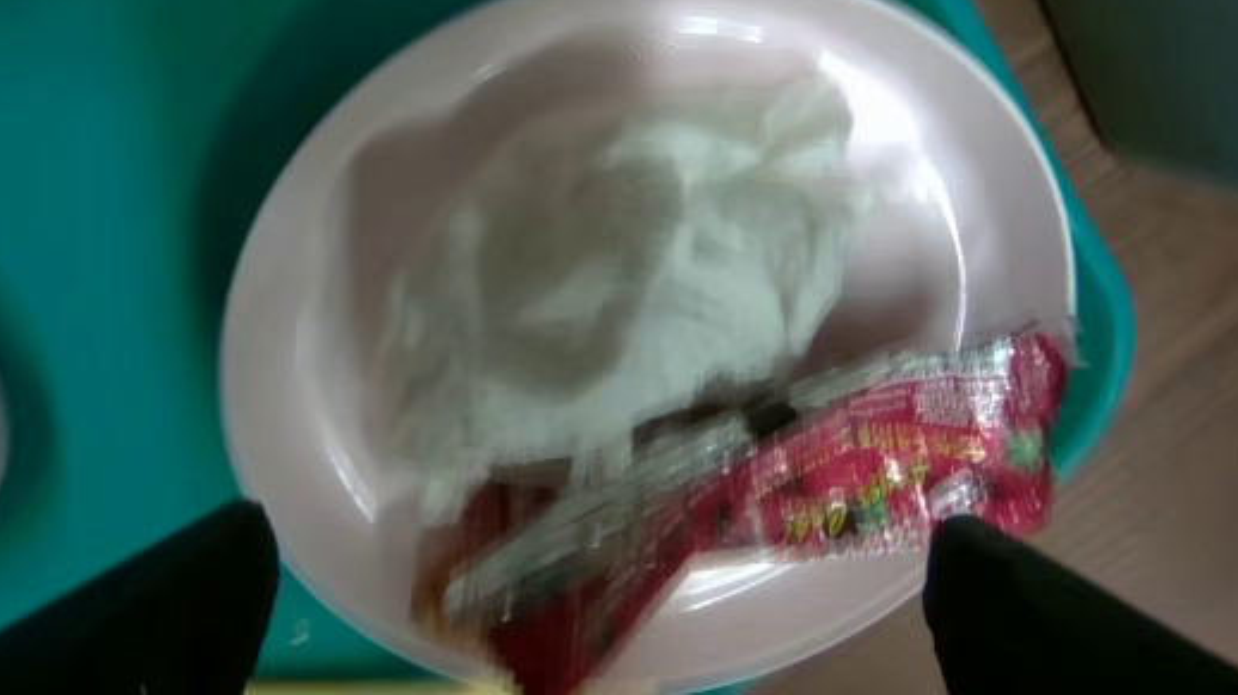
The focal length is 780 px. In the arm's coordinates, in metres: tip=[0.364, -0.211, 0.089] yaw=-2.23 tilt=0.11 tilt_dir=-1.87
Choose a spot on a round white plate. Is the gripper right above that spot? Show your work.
Round white plate: at (316, 409)
Spot straight below the gripper: (576, 368)
Gap right in the picture ~ -0.055 m
Gap up in the picture ~ -0.029 m
Picture right, in the arm's axes = (cos(yaw), sin(yaw)) = (cos(-2.23), sin(-2.23)) = (-0.612, -0.790)
Picture up, in the arm's axes = (-sin(yaw), cos(yaw)) = (0.790, -0.612)
Move = gap right * picture right + gap up * picture up = -0.055 * (-0.612, -0.790) + (-0.029) * (0.790, -0.612) = (0.011, 0.061) m
New position = tip + move = (0.364, -0.211) + (0.011, 0.061) = (0.375, -0.150) m
Length of the move = sqrt(0.011**2 + 0.061**2) = 0.062 m
Lined up (within 0.02 m)? 0.062 >= 0.02, so no
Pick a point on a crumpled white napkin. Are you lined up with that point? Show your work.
Crumpled white napkin: at (627, 290)
Spot straight below the gripper: (576, 368)
Gap right in the picture ~ 0.009 m
Gap up in the picture ~ 0.012 m
Picture right, in the arm's axes = (cos(yaw), sin(yaw)) = (cos(-2.23), sin(-2.23)) = (-0.612, -0.790)
Picture up, in the arm's axes = (-sin(yaw), cos(yaw)) = (0.790, -0.612)
Move = gap right * picture right + gap up * picture up = 0.009 * (-0.612, -0.790) + 0.012 * (0.790, -0.612) = (0.004, -0.014) m
New position = tip + move = (0.364, -0.211) + (0.004, -0.014) = (0.368, -0.225) m
Length of the move = sqrt(0.004**2 + (-0.014)**2) = 0.015 m
Lined up (within 0.02 m)? 0.015 < 0.02, so yes
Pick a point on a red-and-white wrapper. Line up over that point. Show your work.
Red-and-white wrapper: at (794, 493)
Spot straight below the gripper: (576, 368)
Gap right in the picture ~ 0.051 m
Gap up in the picture ~ -0.048 m
Picture right, in the arm's axes = (cos(yaw), sin(yaw)) = (cos(-2.23), sin(-2.23)) = (-0.612, -0.790)
Picture up, in the arm's axes = (-sin(yaw), cos(yaw)) = (0.790, -0.612)
Move = gap right * picture right + gap up * picture up = 0.051 * (-0.612, -0.790) + (-0.048) * (0.790, -0.612) = (-0.069, -0.011) m
New position = tip + move = (0.364, -0.211) + (-0.069, -0.011) = (0.295, -0.222) m
Length of the move = sqrt((-0.069)**2 + (-0.011)**2) = 0.070 m
Lined up before the move (within 0.02 m)? 0.070 >= 0.02, so no
